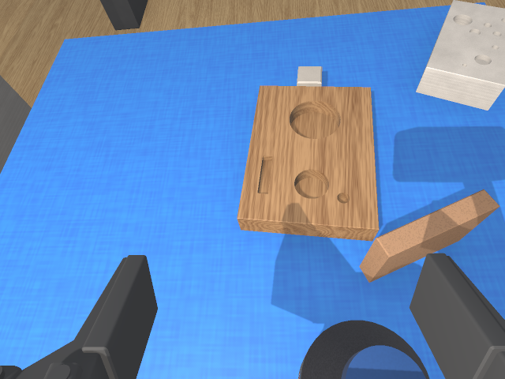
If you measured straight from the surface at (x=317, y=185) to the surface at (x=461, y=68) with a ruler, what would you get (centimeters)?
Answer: 19.4 centimeters
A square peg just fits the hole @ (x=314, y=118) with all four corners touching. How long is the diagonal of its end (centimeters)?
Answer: 5.1 centimeters
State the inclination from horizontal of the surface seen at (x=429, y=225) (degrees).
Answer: 0 deg
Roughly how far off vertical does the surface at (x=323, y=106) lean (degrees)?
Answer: 0 deg
